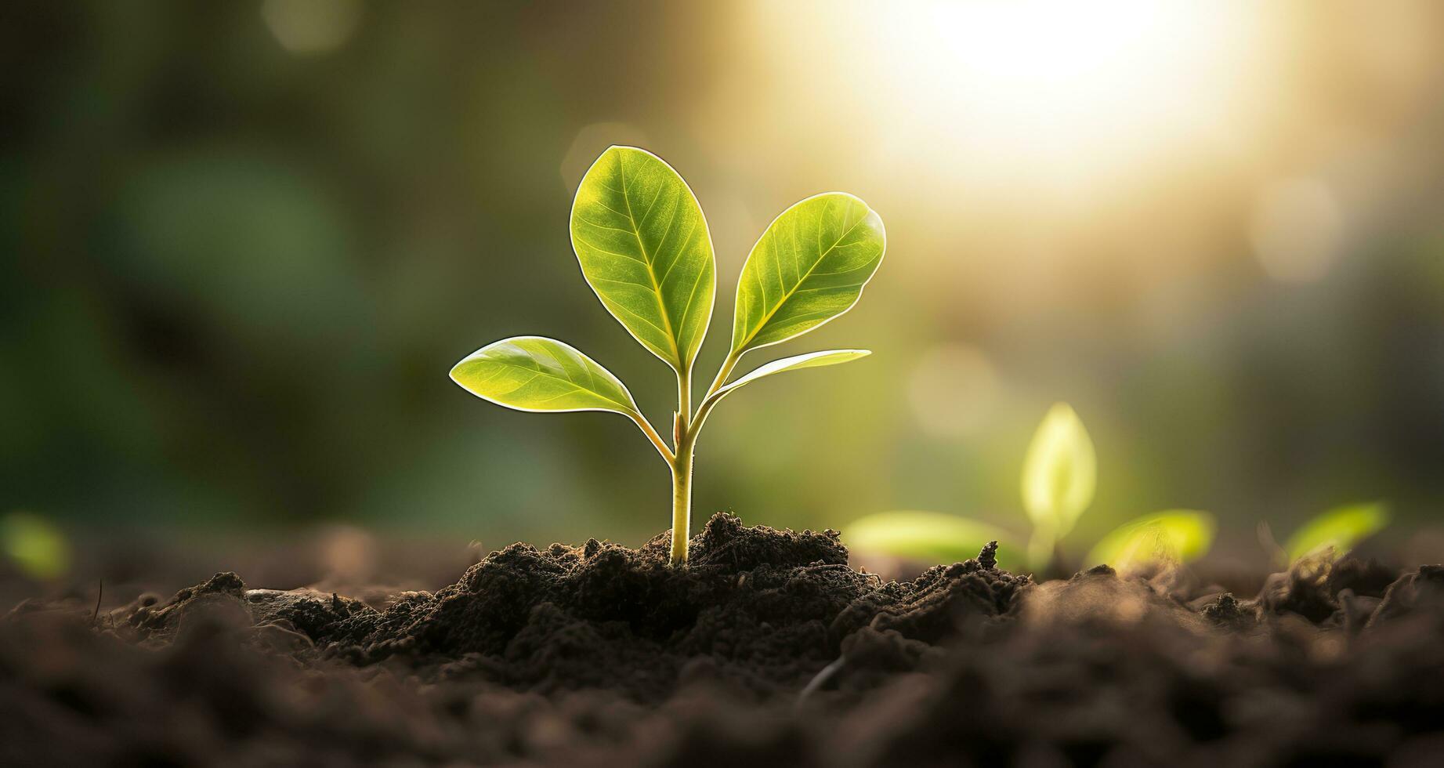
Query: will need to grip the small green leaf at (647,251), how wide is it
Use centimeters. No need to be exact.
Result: 3 centimeters
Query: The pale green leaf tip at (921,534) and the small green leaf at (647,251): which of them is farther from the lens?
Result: the pale green leaf tip
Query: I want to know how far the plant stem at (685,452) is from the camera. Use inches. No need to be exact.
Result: 9 inches
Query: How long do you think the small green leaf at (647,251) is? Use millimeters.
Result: 48 millimeters
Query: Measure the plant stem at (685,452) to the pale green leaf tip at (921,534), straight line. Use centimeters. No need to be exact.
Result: 12 centimeters
